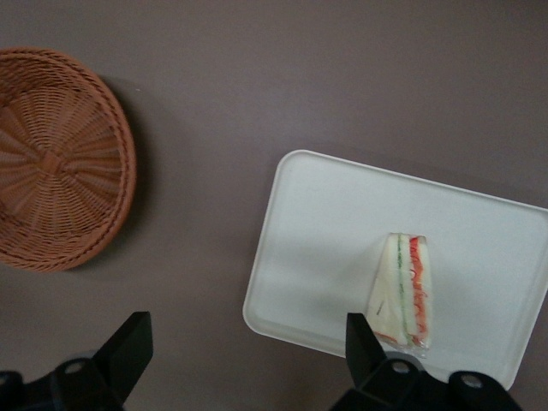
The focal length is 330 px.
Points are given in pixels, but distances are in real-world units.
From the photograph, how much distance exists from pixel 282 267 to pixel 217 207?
0.125m

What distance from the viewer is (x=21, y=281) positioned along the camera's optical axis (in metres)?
0.516

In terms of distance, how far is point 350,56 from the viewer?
0.434 metres

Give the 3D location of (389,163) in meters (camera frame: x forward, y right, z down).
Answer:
(0.442, 0.150, -0.061)

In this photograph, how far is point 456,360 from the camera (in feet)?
1.500

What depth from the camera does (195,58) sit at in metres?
0.454

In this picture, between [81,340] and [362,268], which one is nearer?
[362,268]

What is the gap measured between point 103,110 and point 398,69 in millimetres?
402

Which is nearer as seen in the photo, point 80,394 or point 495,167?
point 80,394

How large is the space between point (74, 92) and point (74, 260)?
232 mm

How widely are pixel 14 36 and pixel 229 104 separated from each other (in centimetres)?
33.0

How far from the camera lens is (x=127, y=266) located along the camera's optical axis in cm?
49.5

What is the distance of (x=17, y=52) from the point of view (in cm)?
42.0

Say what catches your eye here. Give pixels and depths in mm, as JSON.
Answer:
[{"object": "basket", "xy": [61, 158], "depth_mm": 475}, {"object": "sandwich", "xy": [405, 292], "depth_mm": 446}, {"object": "tray", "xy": [325, 232], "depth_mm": 459}]

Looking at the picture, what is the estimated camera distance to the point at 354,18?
42.8 cm

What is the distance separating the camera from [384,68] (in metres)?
0.431

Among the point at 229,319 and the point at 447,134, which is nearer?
the point at 447,134

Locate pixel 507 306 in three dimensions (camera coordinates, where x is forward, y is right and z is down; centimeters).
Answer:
(44.3, 31.0, 13.0)
